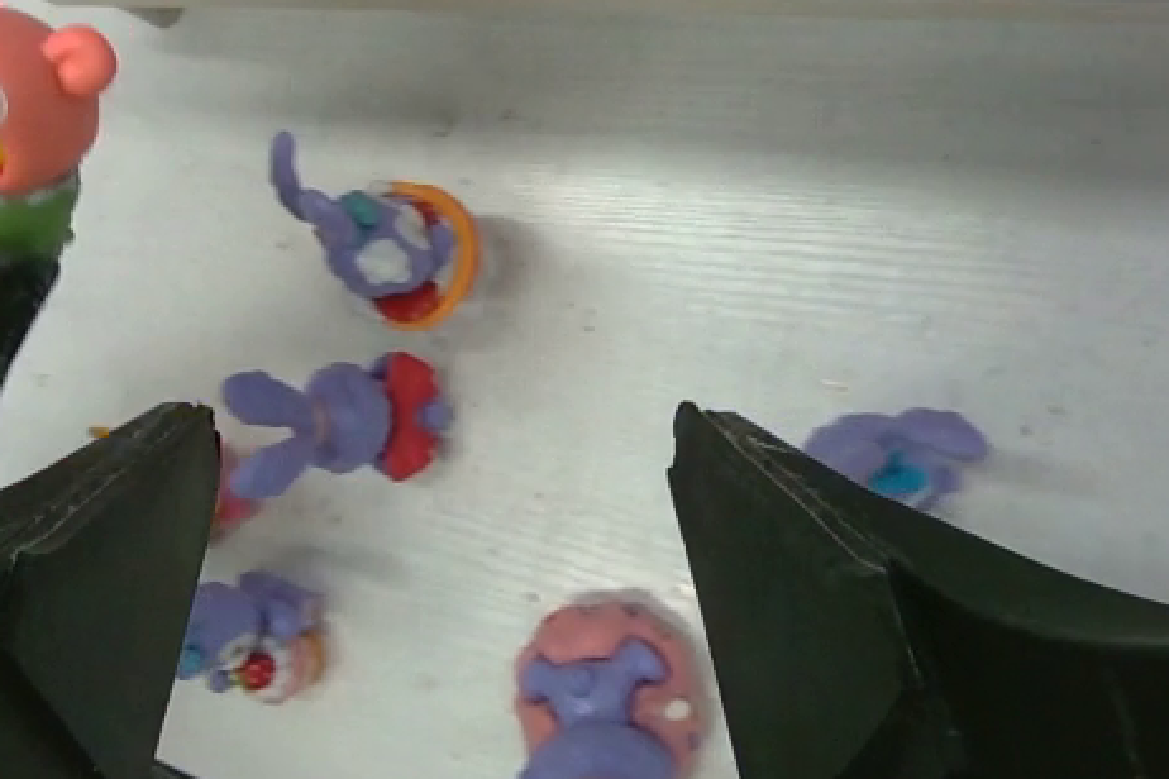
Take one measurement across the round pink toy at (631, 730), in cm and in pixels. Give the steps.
Real span ≈ 5.4 cm
Endpoints: (525, 730), (702, 730)
Apparent span = 702 - 525 = 177 px
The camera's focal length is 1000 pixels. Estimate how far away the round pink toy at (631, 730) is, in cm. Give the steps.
Distance from the camera = focal length × real span / apparent span = 1000 × 5.4 / 177 = 30.5 cm
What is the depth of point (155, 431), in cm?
12.3
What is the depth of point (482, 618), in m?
0.345
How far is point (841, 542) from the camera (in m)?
0.087
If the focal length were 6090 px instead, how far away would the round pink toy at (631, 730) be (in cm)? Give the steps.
Distance from the camera = focal length × real span / apparent span = 6090 × 5.4 / 177 = 185.8 cm
